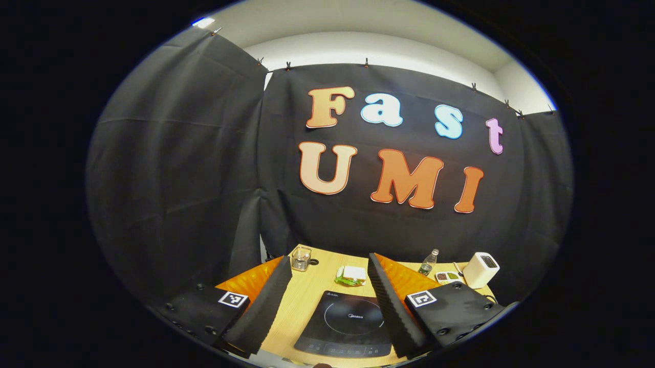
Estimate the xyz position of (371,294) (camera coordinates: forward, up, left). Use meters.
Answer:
(0.546, -0.528, -0.188)

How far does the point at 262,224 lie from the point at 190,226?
0.603 metres

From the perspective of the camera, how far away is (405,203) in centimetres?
80.2

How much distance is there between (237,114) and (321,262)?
1060mm

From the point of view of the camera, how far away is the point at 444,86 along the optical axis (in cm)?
60.1

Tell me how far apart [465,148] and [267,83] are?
1373mm

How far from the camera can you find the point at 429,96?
65.5 centimetres

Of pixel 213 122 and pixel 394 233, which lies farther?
pixel 394 233

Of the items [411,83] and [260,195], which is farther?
[260,195]

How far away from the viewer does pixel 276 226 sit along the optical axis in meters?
1.091

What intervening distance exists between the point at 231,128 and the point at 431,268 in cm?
130.6

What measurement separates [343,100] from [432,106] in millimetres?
521

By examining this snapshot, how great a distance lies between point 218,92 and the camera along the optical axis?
55.8cm

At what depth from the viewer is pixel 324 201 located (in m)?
0.951

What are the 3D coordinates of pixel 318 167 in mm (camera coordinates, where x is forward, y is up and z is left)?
(932, 128, 56)

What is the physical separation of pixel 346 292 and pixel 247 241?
0.728 m

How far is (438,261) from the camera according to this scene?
2.558 ft

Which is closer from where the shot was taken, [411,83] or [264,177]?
[411,83]

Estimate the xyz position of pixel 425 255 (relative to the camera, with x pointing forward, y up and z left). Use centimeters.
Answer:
(80.2, -48.8, -60.9)

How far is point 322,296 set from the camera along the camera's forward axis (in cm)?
52.7

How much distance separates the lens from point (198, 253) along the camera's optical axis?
0.547 m
